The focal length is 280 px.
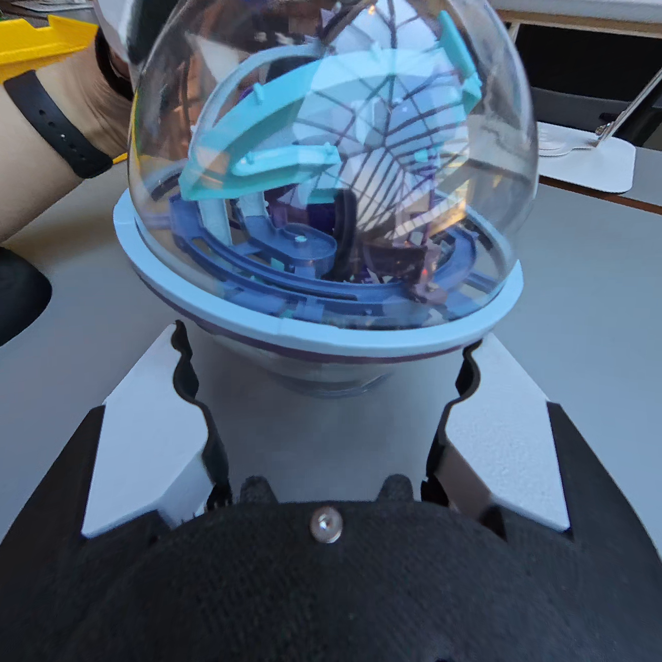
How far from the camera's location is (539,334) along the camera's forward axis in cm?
20.4

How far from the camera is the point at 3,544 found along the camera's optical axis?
51 millimetres

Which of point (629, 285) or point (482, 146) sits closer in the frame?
point (482, 146)

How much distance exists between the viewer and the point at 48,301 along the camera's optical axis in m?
0.22

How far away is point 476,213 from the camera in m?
0.08

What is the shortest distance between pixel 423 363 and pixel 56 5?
1.25 meters

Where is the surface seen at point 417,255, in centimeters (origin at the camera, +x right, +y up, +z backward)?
(2.4, 2.1, -7.7)

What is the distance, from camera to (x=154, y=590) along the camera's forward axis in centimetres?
4.3

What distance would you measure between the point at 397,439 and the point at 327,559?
12.5 centimetres

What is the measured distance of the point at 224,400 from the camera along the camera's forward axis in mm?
174

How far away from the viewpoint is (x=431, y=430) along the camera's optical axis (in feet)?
0.54

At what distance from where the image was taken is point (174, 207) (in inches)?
3.08

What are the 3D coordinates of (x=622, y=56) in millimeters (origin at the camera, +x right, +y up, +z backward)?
(819, 772, -781)

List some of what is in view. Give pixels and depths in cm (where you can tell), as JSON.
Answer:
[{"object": "maze ball", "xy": [322, 172], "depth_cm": 7.0}, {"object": "black band", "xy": [57, 125]}]

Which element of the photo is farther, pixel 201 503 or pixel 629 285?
pixel 629 285

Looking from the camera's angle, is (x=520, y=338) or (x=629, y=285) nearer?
(x=520, y=338)

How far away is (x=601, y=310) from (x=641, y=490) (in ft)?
0.43

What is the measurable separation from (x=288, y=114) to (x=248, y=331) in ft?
0.18
